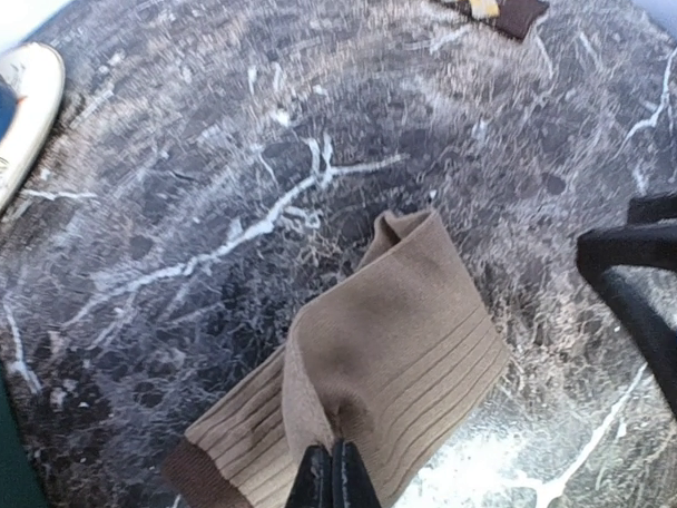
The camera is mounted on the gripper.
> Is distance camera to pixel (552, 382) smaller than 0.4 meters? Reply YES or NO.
YES
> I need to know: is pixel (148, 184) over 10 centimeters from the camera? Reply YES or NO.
YES
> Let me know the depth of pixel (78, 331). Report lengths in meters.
~0.190 meters
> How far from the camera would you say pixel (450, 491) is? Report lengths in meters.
~0.163 meters
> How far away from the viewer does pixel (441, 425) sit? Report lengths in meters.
~0.153 meters
